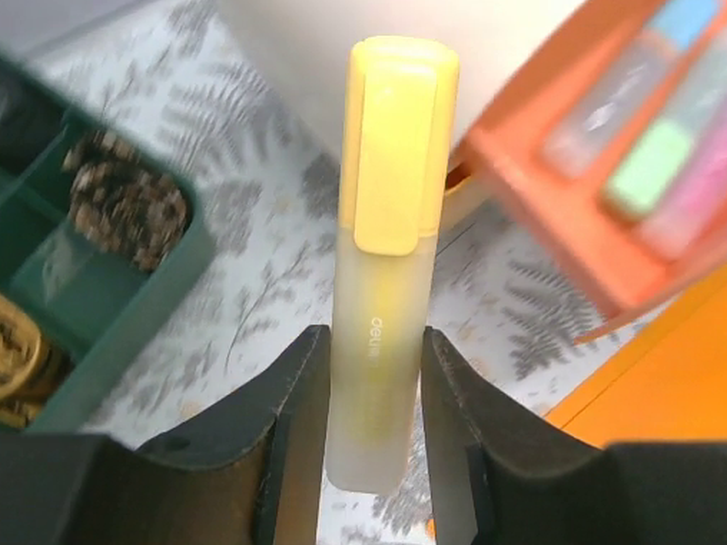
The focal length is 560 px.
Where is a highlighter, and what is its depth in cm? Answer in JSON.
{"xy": [401, 80], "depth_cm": 11.7}
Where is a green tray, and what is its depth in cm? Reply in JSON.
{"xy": [5, 235], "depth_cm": 36.2}
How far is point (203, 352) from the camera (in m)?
0.397
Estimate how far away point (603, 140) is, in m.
0.244
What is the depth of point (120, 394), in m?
0.387
